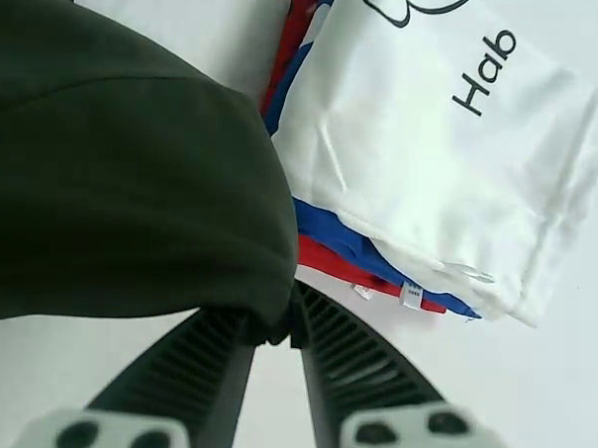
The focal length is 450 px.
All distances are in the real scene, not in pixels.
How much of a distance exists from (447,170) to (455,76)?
46 mm

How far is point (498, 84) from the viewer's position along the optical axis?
22.5 cm

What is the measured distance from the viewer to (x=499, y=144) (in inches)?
8.80

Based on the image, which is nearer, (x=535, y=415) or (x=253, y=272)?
(x=253, y=272)

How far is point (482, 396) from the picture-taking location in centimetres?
30.0

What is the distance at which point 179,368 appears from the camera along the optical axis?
9.3 cm

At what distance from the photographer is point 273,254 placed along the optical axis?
0.132 meters

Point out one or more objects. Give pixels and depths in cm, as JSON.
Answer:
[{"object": "blue shirt", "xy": [345, 241], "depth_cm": 20.8}, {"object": "white shirt", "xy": [434, 156], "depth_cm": 20.5}, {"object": "red shirt", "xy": [326, 260], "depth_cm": 22.7}]

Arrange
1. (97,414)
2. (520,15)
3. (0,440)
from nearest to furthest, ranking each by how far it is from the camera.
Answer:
(97,414) < (0,440) < (520,15)

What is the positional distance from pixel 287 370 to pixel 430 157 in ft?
0.434

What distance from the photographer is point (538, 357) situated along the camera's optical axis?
322mm

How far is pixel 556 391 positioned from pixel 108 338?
31.5 cm

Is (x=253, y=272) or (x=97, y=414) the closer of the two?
(x=97, y=414)

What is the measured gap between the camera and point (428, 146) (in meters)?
0.203

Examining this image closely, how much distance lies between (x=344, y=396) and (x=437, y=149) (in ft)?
0.486

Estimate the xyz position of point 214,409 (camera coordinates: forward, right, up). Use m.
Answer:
(0.084, -0.016, -0.035)

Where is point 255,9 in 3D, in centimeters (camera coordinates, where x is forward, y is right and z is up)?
(23.3, -2.2, 11.1)

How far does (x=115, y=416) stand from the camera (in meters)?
0.075
